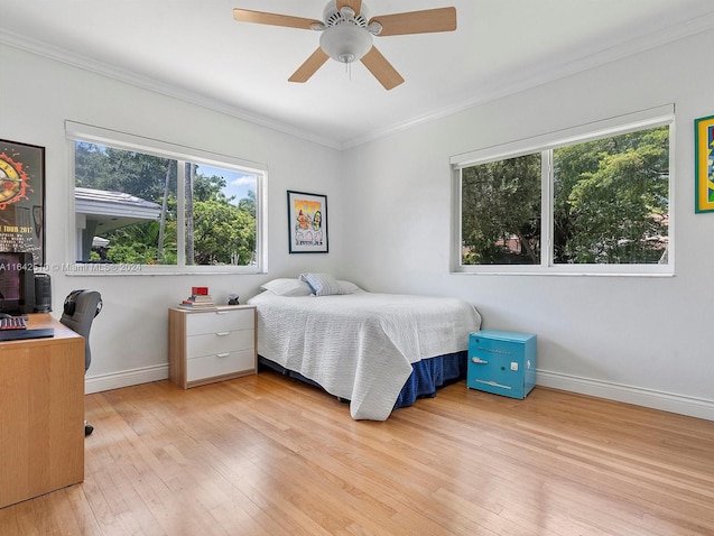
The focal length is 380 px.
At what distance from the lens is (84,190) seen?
2955 millimetres

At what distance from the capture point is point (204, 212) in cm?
365

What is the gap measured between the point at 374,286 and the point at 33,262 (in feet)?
10.0

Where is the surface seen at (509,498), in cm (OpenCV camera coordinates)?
(64, 96, 157)

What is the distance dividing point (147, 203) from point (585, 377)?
12.7ft

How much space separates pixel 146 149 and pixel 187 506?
2.85 meters

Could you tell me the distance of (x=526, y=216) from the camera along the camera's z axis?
3.32 metres

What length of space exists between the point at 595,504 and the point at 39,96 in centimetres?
407

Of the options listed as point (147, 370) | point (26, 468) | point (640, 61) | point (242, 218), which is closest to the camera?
point (26, 468)

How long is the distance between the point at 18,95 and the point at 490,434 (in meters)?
3.81

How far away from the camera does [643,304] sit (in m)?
2.59

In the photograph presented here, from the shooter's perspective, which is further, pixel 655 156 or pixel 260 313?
pixel 260 313

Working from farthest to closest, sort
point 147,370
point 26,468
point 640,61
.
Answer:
point 147,370 > point 640,61 > point 26,468

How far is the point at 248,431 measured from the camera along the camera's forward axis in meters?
2.22

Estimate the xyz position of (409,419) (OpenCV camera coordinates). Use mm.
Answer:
(335, 966, 2389)

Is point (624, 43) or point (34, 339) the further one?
point (624, 43)

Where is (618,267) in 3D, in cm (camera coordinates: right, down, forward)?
(195, 0, 281)

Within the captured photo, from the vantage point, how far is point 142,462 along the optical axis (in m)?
1.84

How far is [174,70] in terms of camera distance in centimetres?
298

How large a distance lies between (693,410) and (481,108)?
9.14 feet

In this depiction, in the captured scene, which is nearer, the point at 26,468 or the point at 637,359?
the point at 26,468

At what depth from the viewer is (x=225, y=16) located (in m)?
2.35

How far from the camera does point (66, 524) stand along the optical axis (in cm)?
139
